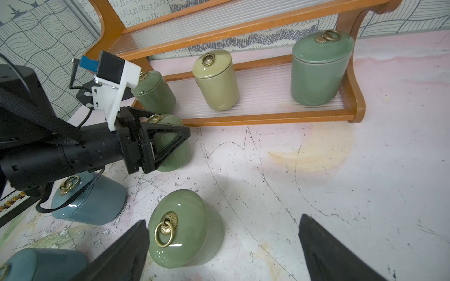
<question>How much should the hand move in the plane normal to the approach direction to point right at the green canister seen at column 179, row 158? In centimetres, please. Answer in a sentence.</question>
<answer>To line the gripper up with the green canister seen at column 179, row 158 in its own frame, it should move 8.0 cm to the left and 7.1 cm down.</answer>
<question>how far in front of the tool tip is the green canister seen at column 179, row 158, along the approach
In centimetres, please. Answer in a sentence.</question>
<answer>The axial distance from the jaws to the green canister seen at column 179, row 158 is 17.6 cm.</answer>
